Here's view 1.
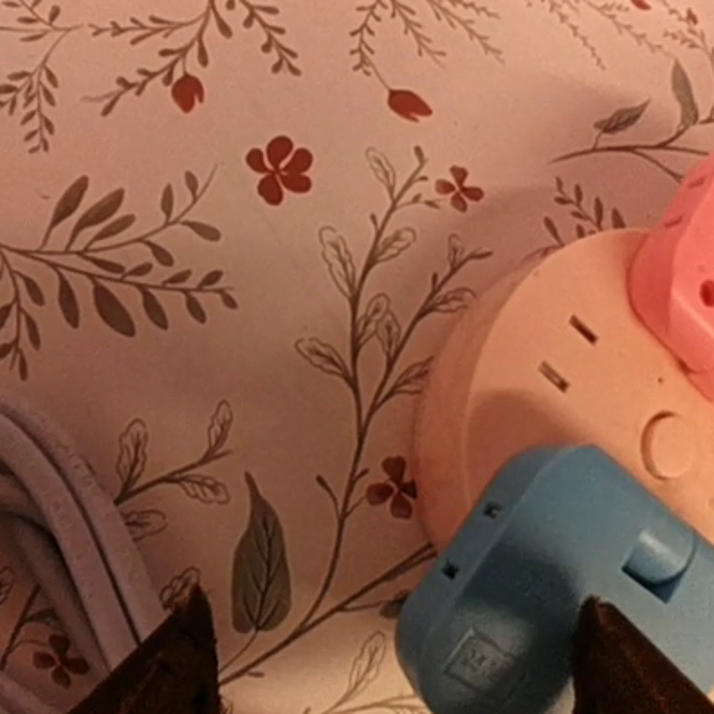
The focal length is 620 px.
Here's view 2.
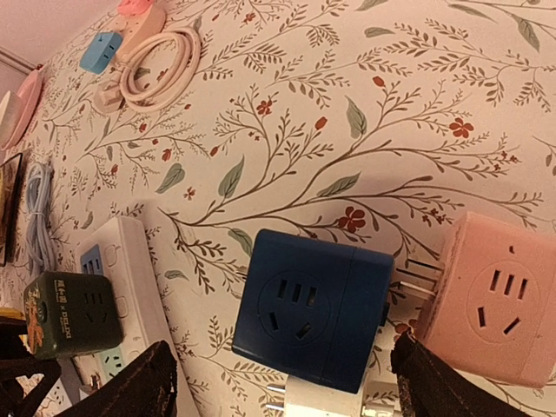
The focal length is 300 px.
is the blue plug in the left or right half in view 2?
left

